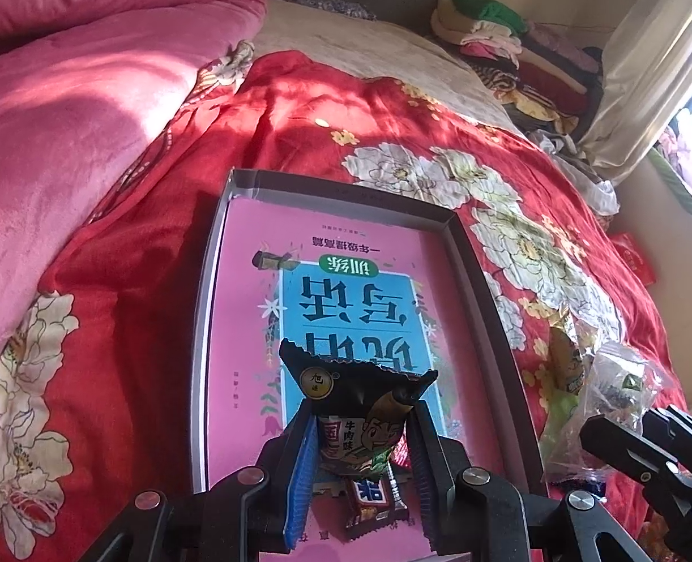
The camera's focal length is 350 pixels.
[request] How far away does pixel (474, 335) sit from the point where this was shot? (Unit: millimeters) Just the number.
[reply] 285
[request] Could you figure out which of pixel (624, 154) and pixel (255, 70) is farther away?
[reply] pixel (624, 154)
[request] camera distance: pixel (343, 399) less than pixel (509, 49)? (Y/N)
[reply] Y
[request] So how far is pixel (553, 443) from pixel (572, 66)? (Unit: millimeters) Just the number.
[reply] 1999
